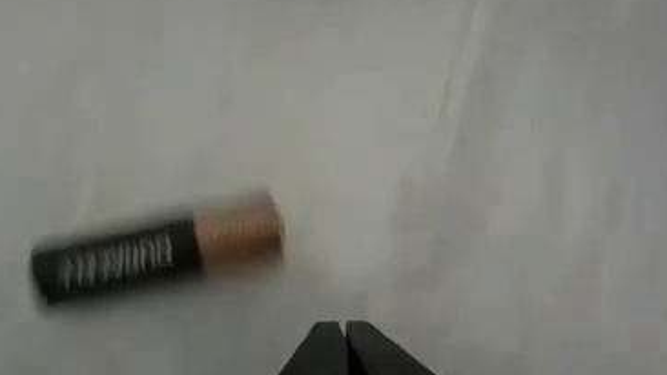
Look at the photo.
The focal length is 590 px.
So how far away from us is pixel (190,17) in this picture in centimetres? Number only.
13.6
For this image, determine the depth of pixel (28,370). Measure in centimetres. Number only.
11.6
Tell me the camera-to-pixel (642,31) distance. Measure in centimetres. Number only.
15.0
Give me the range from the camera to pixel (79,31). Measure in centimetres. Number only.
13.2
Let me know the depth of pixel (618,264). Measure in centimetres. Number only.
13.8
